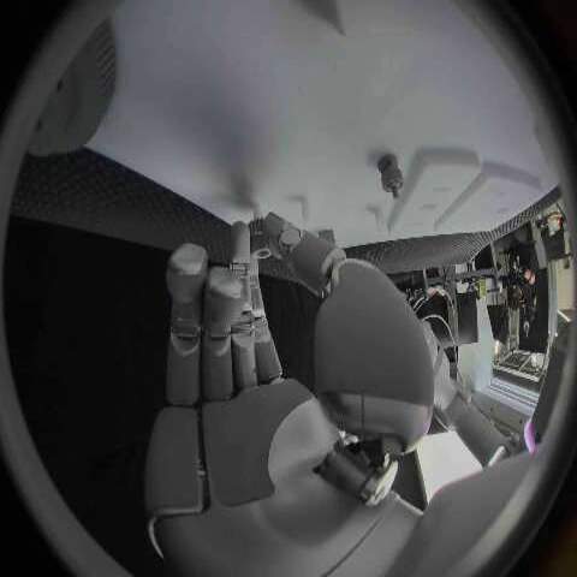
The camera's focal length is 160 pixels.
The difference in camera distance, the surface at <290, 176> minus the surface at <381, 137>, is 3.4 centimetres.
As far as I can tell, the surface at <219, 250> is 23.4 centimetres from the camera.
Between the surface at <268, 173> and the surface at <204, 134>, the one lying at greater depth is the surface at <268, 173>.
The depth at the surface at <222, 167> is 8.6 centimetres.
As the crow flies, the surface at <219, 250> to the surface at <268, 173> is 16.3 centimetres.
